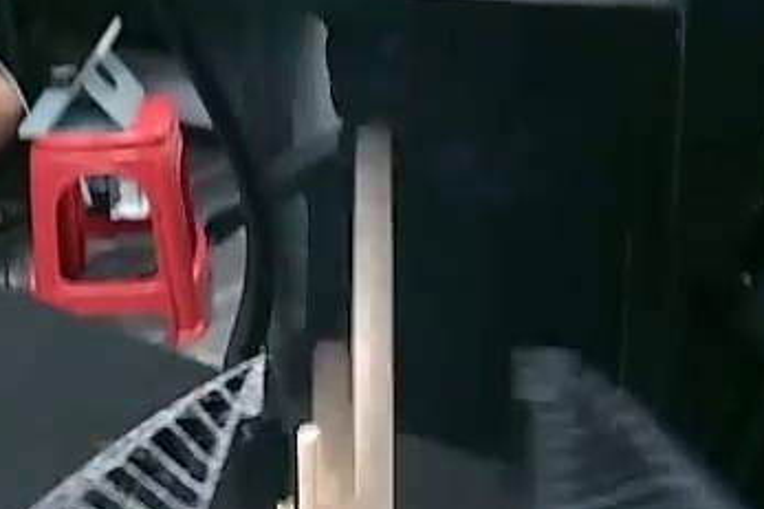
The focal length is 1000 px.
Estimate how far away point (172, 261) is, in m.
1.717
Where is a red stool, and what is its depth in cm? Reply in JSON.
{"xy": [142, 155], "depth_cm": 164.5}
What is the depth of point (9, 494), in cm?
46.2
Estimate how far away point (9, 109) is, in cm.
178.8
